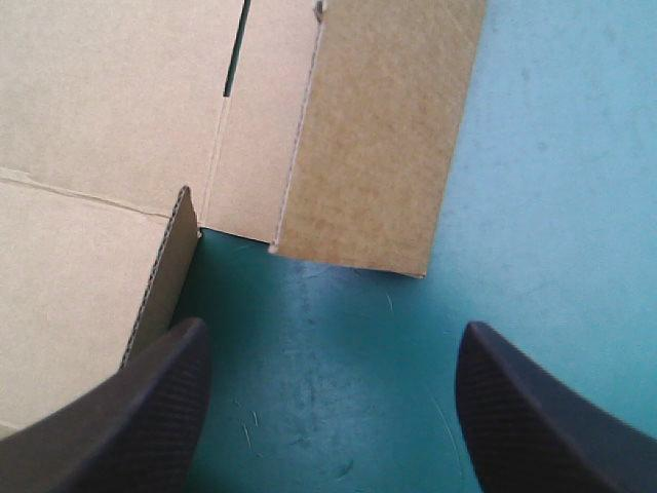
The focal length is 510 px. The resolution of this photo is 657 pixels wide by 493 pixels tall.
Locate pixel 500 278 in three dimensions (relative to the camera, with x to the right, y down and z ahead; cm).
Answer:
(7.2, 2.4, 21.3)

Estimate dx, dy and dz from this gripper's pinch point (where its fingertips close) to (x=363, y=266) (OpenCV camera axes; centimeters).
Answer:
(1.0, -1.8, 4.0)

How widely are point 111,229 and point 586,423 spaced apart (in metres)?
0.215

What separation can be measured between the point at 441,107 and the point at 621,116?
0.078 metres

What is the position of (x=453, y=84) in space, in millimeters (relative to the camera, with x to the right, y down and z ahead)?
(51, -56, 205)

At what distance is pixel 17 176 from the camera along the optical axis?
24.7 cm

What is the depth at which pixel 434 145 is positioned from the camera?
0.200 meters

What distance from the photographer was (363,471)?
0.214m

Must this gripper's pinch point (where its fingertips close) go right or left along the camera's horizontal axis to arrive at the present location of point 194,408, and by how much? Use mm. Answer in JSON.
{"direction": "left", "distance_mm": 30}

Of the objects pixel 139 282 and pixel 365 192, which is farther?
pixel 139 282

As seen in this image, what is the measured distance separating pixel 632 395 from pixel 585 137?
0.347 feet

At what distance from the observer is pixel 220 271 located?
230mm

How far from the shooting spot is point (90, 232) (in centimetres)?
23.9

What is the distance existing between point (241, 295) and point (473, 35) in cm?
15.0

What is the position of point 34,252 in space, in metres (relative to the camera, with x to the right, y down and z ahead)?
(-0.139, 0.014, 0.243)

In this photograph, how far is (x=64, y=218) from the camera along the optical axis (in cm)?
24.2

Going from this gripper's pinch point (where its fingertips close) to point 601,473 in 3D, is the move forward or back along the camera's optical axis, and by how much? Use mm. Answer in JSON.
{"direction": "back", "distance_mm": 58}

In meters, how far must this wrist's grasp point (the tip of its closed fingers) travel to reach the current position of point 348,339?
0.099

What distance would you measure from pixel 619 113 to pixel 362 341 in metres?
0.143

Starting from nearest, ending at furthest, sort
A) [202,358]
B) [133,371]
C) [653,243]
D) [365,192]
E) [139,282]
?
[133,371], [202,358], [365,192], [653,243], [139,282]

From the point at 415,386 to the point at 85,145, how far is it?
7.38 inches

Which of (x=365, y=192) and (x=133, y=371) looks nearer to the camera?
(x=133, y=371)

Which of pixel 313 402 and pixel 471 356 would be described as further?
pixel 313 402

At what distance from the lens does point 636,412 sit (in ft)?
0.665

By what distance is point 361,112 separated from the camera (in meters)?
0.149

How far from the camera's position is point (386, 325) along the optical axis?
0.218 m

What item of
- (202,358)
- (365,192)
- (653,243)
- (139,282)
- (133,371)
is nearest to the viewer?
(133,371)
